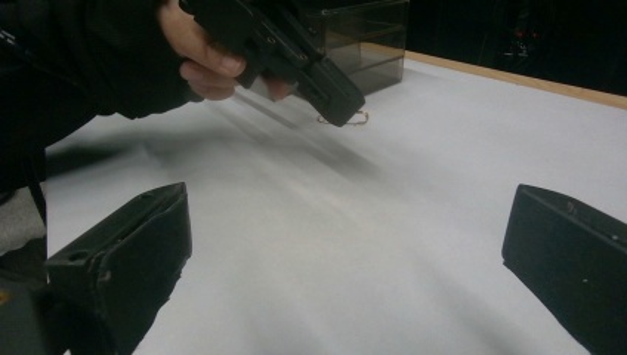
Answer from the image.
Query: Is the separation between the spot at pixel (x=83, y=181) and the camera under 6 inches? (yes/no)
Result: No
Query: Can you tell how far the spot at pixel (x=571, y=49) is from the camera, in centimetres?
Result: The camera is 117.7 centimetres from the spot at pixel (x=571, y=49).
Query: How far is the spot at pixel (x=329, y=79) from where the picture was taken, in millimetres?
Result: Around 204 millimetres.
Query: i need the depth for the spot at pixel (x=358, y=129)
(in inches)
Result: Estimated at 13.1 inches.
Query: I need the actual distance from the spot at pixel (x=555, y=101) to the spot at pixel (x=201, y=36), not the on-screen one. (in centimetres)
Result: 37.4 centimetres or so.
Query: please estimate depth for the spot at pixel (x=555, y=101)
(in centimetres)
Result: 35.7 centimetres, roughly.
